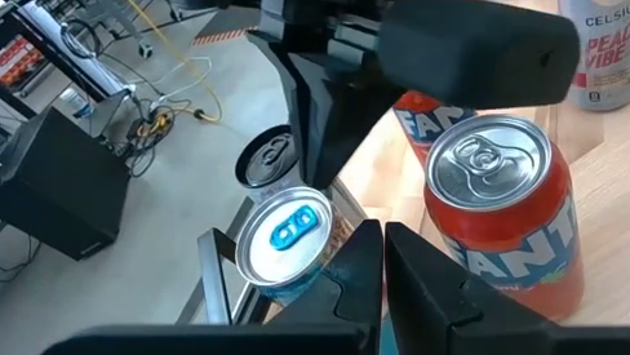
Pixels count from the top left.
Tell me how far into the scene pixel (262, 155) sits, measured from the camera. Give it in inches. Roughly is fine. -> It's 11 in away.
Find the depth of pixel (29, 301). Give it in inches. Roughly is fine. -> Pixel (29, 301) sits about 89 in away.
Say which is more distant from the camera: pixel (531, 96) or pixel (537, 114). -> Pixel (537, 114), by depth.
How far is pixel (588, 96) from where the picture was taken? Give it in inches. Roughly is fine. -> 13 in.
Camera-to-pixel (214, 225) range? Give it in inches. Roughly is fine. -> 76 in, roughly.
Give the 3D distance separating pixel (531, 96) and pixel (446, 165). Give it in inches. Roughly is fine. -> Approximately 3 in.
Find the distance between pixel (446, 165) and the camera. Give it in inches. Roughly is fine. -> Maybe 7 in.
